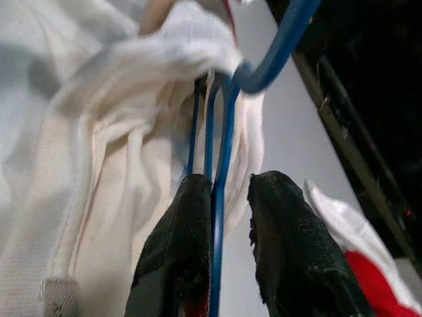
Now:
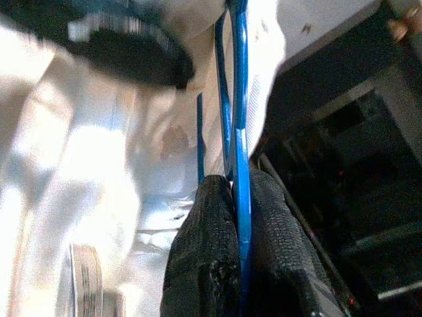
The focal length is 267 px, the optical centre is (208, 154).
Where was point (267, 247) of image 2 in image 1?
on the gripper
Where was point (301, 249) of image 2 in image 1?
on the gripper
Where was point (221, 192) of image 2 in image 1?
on the gripper
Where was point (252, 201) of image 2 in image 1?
on the gripper
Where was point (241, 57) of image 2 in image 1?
moved
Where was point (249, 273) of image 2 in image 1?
on the gripper
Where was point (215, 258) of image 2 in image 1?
on the gripper
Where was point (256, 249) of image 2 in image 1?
on the gripper
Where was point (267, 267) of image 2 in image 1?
on the gripper
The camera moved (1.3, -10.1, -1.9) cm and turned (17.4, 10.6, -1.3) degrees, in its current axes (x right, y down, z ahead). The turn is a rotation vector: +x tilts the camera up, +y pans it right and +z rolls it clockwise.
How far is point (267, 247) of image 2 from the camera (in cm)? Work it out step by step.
Match in image 1: it moves with the camera, so can't triangulate
Depth ≈ 6.3 cm
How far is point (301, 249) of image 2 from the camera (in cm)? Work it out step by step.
Match in image 1: it moves with the camera, so can't triangulate
Depth ≈ 5.9 cm
